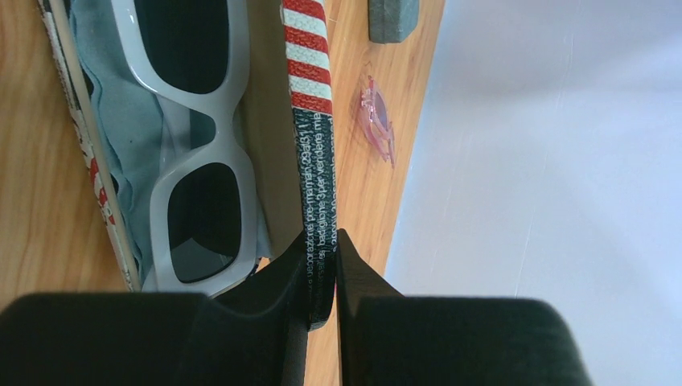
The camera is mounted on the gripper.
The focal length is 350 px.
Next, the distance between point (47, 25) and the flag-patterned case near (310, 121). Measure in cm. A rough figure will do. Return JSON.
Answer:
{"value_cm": 8}
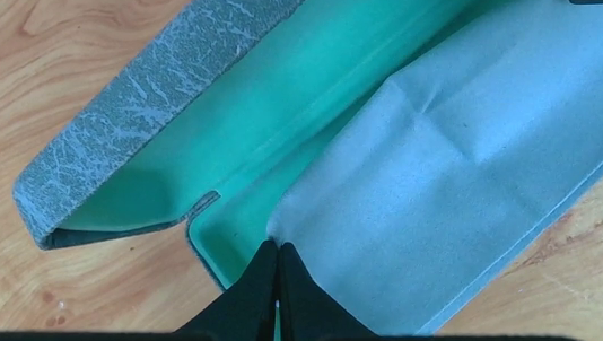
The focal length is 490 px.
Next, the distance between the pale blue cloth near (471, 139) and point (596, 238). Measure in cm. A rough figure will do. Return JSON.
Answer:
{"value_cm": 5}
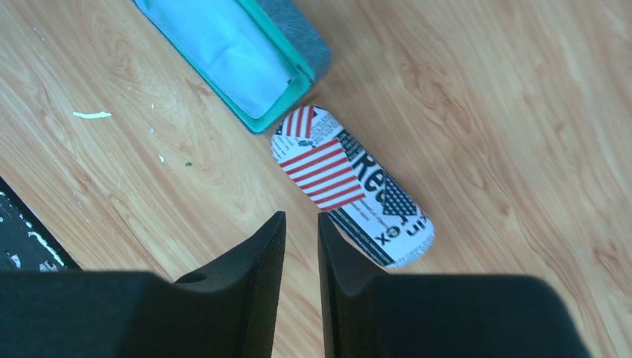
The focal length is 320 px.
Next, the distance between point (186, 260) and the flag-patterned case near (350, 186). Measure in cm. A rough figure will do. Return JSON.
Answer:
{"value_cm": 18}
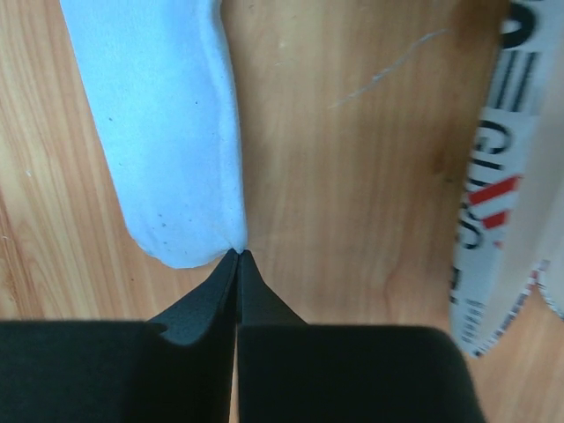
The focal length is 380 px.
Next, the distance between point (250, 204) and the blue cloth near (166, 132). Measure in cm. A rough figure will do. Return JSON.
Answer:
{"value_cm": 5}
